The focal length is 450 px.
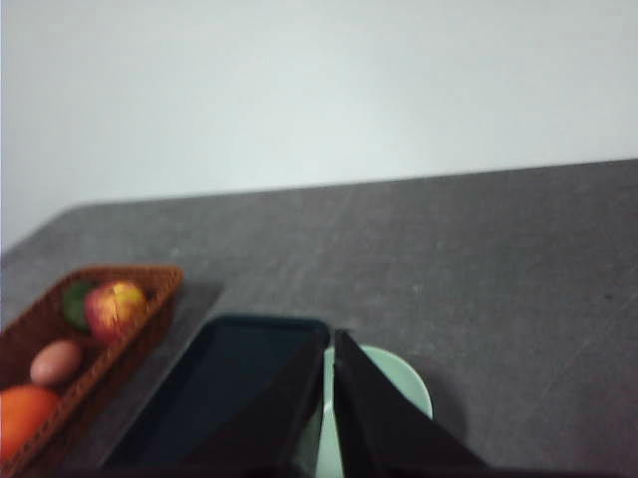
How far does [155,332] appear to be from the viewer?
53.3cm

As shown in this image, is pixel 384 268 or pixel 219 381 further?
pixel 384 268

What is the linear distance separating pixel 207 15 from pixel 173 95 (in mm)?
161

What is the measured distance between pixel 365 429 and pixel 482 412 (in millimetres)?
343

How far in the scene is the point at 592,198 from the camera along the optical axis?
0.59 meters

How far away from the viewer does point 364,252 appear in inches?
23.96

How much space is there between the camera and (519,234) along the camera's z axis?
560 millimetres

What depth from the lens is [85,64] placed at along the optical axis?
32.15 inches

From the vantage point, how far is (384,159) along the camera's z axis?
2.465 ft

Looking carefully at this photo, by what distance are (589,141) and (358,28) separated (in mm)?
365

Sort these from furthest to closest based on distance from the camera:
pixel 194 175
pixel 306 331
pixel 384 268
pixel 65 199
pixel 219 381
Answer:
pixel 65 199
pixel 194 175
pixel 384 268
pixel 306 331
pixel 219 381

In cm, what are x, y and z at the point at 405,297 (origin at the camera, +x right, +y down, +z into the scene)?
(8.9, 6.8, 51.4)

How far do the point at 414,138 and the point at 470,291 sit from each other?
307 millimetres

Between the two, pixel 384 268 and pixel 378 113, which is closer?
pixel 384 268

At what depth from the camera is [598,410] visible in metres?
0.35

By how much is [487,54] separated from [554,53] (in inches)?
3.25

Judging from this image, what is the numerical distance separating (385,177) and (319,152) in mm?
122

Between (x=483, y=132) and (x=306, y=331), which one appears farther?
(x=483, y=132)

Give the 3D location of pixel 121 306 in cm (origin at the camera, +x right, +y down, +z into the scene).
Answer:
(-23.4, 7.8, 51.3)

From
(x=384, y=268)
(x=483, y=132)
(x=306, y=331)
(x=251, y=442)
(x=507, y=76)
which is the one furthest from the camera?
(x=483, y=132)

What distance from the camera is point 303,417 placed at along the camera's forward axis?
81mm

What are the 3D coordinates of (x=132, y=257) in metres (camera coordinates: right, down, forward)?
(-0.328, 0.033, 0.759)

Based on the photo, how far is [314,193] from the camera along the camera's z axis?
79.5cm
